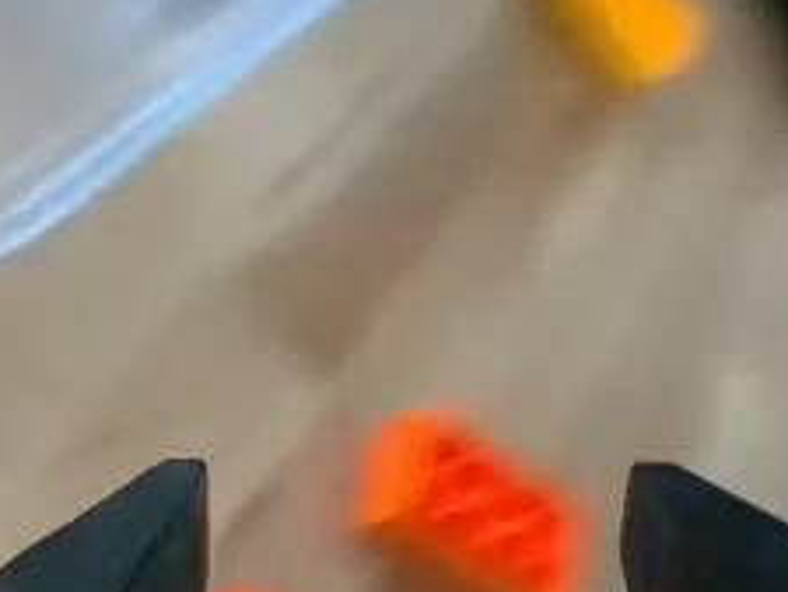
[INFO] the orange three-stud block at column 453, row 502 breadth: 3.4 cm
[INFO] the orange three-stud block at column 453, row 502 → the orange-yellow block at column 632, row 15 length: 22.4 cm
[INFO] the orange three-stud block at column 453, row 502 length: 6.8 cm
